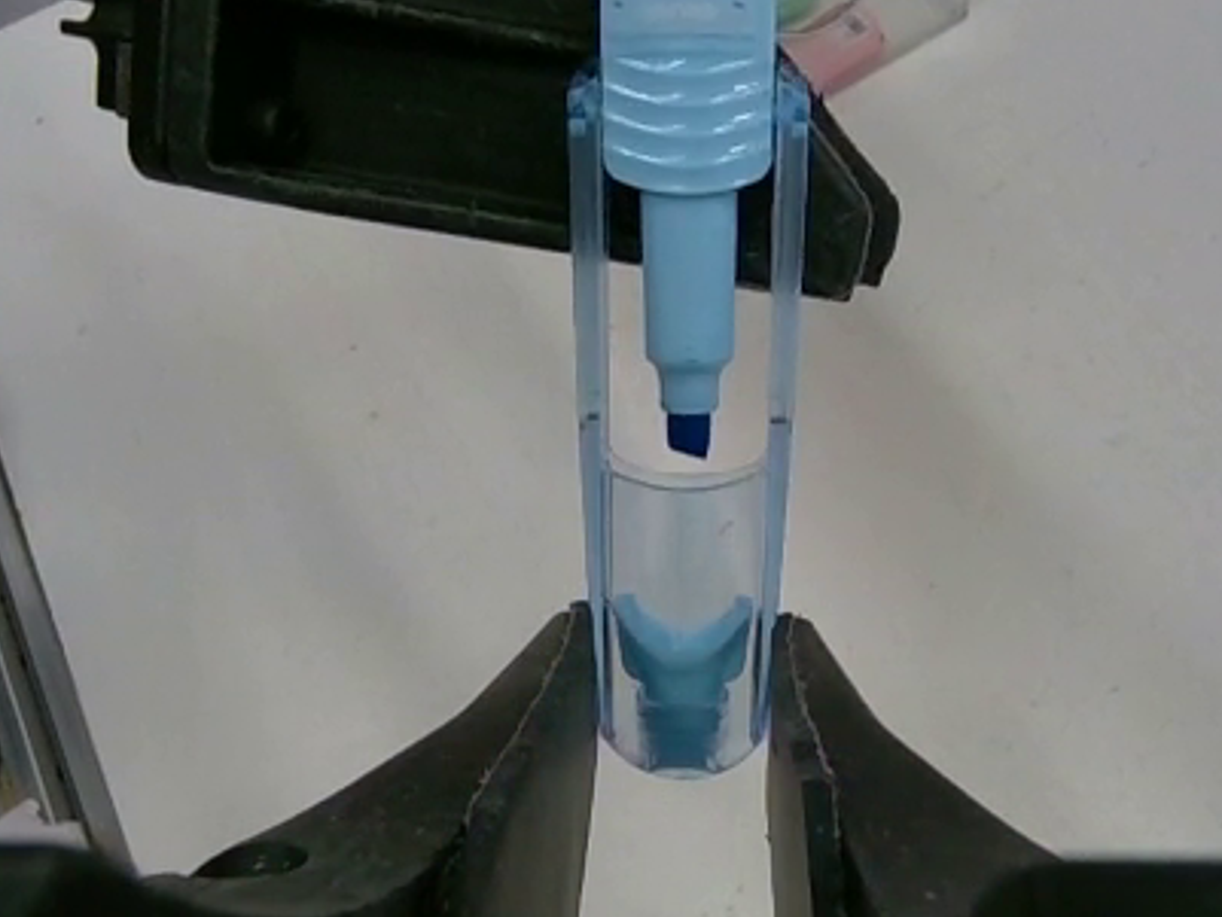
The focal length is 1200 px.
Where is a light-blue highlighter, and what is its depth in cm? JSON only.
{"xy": [684, 223], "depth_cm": 12.4}
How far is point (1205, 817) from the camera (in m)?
0.349
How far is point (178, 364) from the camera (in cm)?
47.2
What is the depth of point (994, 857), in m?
0.077
